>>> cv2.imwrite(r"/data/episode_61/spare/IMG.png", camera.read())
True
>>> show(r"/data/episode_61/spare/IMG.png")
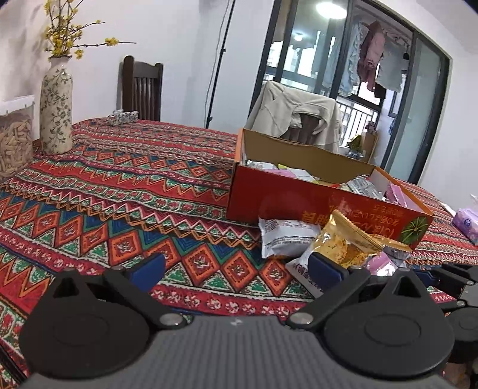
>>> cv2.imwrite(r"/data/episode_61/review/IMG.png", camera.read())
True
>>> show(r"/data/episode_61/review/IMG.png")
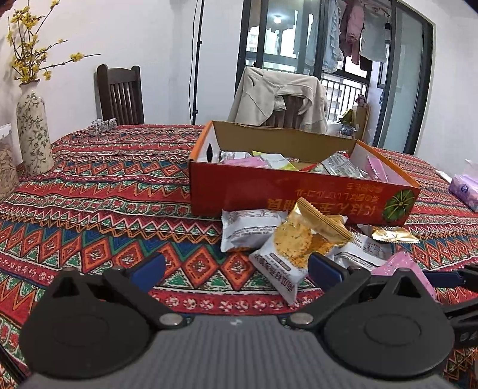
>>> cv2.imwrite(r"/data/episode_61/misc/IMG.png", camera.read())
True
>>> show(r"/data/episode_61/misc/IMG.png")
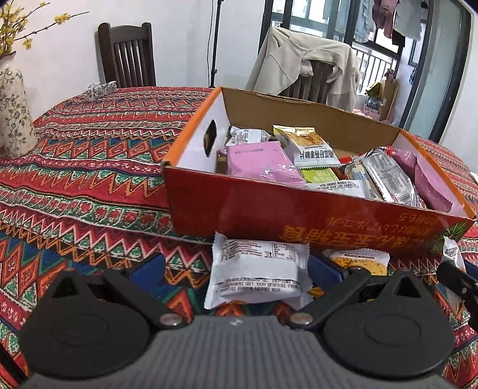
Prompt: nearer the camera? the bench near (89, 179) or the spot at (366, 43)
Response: bench near (89, 179)

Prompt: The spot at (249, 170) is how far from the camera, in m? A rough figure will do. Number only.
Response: 0.2

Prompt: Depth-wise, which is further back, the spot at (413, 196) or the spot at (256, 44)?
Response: spot at (256, 44)

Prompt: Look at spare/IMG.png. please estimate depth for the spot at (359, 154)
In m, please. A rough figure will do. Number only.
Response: 3.5

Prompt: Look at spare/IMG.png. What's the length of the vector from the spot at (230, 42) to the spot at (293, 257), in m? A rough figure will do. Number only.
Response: 1.8

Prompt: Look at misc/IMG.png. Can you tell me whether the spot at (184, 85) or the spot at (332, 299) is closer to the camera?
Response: spot at (332, 299)

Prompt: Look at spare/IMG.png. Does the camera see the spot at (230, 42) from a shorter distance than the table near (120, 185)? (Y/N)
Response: N.

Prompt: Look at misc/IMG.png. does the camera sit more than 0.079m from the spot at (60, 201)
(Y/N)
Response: Y.

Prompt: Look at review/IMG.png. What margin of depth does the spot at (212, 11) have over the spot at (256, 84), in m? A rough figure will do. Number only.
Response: 0.2

